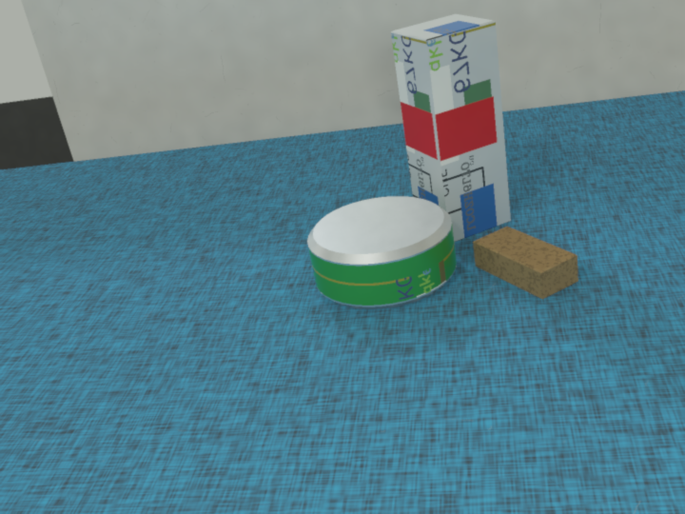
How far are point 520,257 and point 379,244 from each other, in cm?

About 7.8cm.

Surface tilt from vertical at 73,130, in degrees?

About 0°.

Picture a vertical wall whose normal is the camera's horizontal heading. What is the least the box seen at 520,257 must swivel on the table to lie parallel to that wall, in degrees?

About 59°.

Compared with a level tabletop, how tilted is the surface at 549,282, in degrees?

About 90°.

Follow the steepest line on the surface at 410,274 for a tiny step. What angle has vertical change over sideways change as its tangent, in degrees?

About 90°.

